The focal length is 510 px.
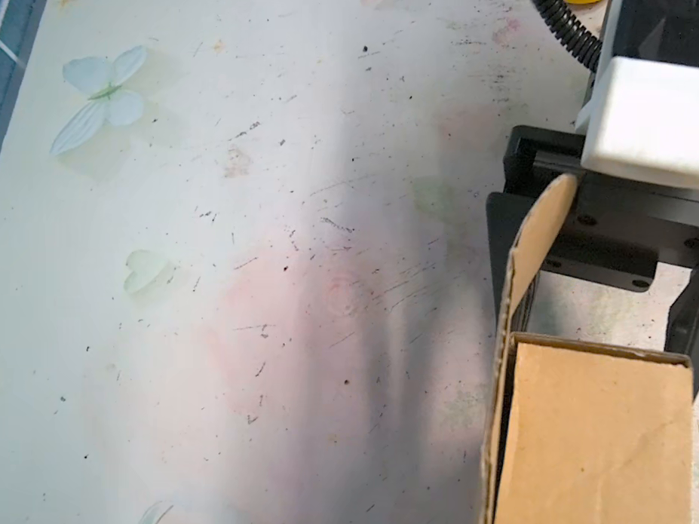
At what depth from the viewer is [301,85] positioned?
0.459m

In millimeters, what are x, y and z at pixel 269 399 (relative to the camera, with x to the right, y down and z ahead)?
(-48, 84, 336)

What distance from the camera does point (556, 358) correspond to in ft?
0.391

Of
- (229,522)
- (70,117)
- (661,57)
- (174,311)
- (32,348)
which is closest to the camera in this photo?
(661,57)

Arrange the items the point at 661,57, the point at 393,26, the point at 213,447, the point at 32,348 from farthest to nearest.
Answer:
the point at 393,26, the point at 32,348, the point at 213,447, the point at 661,57

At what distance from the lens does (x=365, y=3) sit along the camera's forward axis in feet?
1.580

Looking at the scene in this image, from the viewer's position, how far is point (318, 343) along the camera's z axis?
0.343 meters

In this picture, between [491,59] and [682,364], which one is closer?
[682,364]

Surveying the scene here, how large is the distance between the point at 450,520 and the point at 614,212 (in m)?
0.183

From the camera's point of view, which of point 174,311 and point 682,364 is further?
point 174,311

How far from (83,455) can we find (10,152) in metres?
0.282

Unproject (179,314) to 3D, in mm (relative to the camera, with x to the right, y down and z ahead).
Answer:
(-112, 37, 391)

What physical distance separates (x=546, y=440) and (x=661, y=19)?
3.78 inches

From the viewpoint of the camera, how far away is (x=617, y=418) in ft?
0.364

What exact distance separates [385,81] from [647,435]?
369mm

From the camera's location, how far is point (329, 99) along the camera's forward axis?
0.441m

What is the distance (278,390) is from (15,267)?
249mm

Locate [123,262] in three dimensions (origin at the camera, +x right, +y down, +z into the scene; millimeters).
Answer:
(-160, 4, 431)

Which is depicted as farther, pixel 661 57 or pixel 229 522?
pixel 229 522

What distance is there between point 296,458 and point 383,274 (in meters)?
0.122

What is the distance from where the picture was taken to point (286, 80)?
467mm

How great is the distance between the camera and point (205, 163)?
451mm

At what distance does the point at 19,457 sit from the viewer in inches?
14.99
